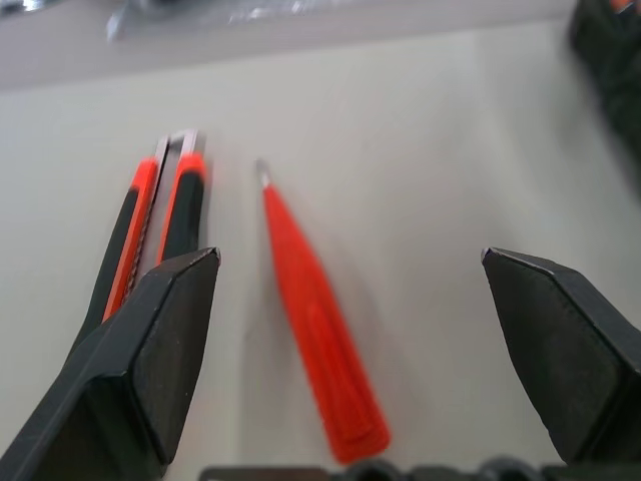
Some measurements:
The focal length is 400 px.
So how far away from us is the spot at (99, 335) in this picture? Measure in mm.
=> Around 62 millimetres
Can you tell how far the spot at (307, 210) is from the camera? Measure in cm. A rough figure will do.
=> Around 17 centimetres
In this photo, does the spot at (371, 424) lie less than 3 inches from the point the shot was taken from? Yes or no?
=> No
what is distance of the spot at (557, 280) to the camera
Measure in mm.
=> Around 75 millimetres
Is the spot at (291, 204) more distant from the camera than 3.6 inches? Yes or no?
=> Yes
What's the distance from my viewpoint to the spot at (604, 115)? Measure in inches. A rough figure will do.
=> Around 7 inches
